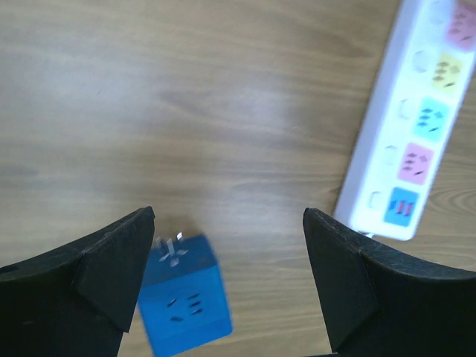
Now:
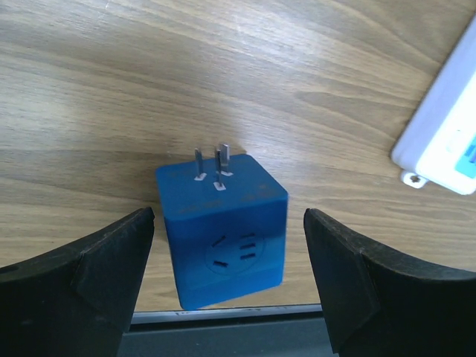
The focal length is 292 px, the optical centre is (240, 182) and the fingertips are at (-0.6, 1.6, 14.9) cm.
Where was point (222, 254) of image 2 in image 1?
[177, 312]
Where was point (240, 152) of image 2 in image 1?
[196, 234]
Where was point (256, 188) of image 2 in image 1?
[198, 261]
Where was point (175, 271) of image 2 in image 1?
[147, 327]
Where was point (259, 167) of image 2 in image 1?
[206, 245]
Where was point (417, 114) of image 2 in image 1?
[345, 182]
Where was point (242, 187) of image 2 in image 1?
[187, 262]
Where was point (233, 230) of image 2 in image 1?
[182, 292]
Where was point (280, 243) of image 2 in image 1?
[221, 300]
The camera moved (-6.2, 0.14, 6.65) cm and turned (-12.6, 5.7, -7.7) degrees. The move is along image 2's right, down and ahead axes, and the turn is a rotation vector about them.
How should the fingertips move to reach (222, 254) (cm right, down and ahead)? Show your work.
Match in image 1: (177, 312)
Lens distortion: small
Without the rotation = (177, 312) rotated by (12.6, -5.7, 7.7) degrees = (139, 233)
Disparity in x = 139 - 222 = -83 px
Pixels from centre = 139 - 240 = -101 px
Depth = (focal length * move right - pixels from centre * move ahead) / disparity = (292 * (-6.2) - (-101) * 6.65) / (-83) = (-1810.4 - (-671.65)) / (-83) = -1138.75 / (-83) = 13.7 cm
Right of the camera = (x - centre x) * depth / focal length = (222 - 240) * 13.7 / 292 = -0.8 cm
Down from the camera = (y - centre y) * depth / focal length = (254 - 182) * 13.7 / 292 = 3.4 cm
From the fingertips = (right, down, depth) - fingertips = (-0.8, 3.4, 13.7) - (-0.6, 1.6, 14.9) = (-0.2, 1.8, -1.2) cm
Is that point where the fingertips would close? yes
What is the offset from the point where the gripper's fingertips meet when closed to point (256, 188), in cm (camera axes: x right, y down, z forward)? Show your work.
Match in image 1: (198, 261)
Lens distortion: small
Without the rotation = (198, 261) rotated by (12.6, -5.7, 7.7) degrees = (164, 188)
Disparity in x = 164 - 256 = -92 px
Pixels from centre = 164 - 240 = -76 px
Depth = (focal length * move right - pixels from centre * move ahead) / disparity = (292 * (-6.2) - (-76) * 6.65) / (-92) = (-1810.4 - (-505.4)) / (-92) = -1305 / (-92) = 14.2 cm
Right of the camera = (x - centre x) * depth / focal length = (256 - 240) * 14.2 / 292 = 0.8 cm
Down from the camera = (y - centre y) * depth / focal length = (188 - 182) * 14.2 / 292 = 0.3 cm
From the fingertips = (right, down, depth) - fingertips = (0.8, 0.3, 14.2) - (-0.6, 1.6, 14.9) = (1.4, -1.3, -0.7) cm
Is that point where the fingertips would close? maybe
